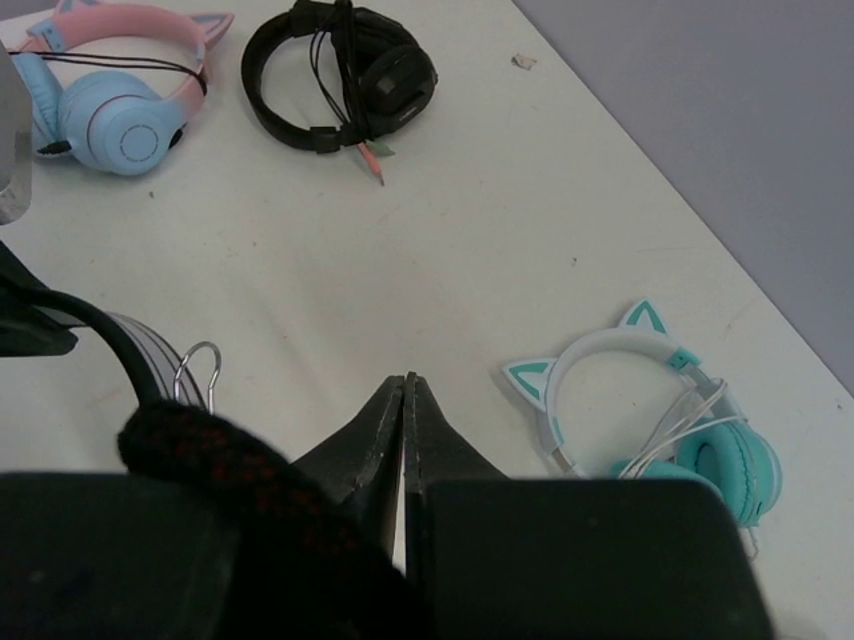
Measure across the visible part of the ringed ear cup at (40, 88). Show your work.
True size ≈ 7.3 cm
Endpoints: (32, 53), (53, 141)
Apparent size = √((53 - 32)² + (141 - 53)²) = 90 px
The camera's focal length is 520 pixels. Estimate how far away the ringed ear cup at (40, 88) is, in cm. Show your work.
Distance from the camera = focal length · true size / apparent size = 520 · 7.3 / 90 = 42.2 cm
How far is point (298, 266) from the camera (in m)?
0.478
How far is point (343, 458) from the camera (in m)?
0.085
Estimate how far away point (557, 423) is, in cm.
42.7
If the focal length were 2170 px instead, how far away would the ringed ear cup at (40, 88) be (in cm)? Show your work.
Distance from the camera = focal length · true size / apparent size = 2170 · 7.3 / 90 = 176.0 cm
